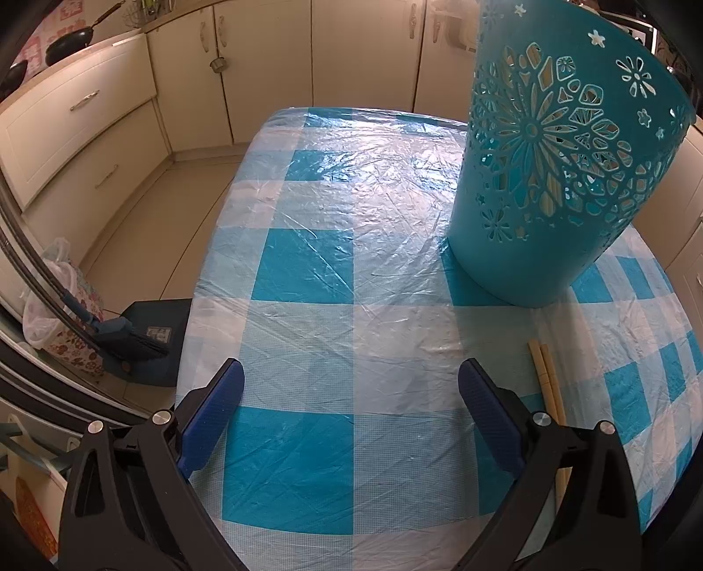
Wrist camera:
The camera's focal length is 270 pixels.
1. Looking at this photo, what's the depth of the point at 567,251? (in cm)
9.7 centimetres
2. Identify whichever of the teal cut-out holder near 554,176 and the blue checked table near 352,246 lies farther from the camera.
the blue checked table
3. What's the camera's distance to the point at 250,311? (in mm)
135 millimetres
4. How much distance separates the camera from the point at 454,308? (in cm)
14.2 centimetres
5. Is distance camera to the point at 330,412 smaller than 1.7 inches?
nope
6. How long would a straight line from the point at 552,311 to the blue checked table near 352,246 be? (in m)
0.140 metres
